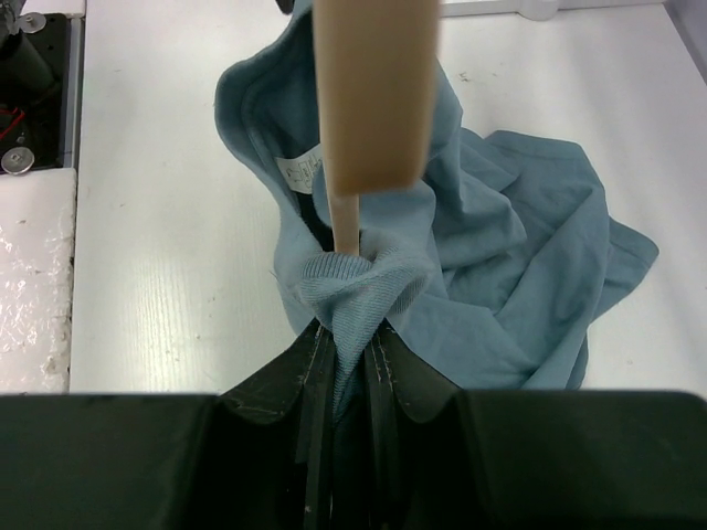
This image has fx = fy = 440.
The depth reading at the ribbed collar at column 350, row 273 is twelve centimetres.
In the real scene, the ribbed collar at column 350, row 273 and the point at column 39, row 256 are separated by thirty-nine centimetres, point to point.
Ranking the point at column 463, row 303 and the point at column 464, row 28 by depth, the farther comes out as the point at column 464, row 28.
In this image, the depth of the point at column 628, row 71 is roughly fifty-one centimetres.
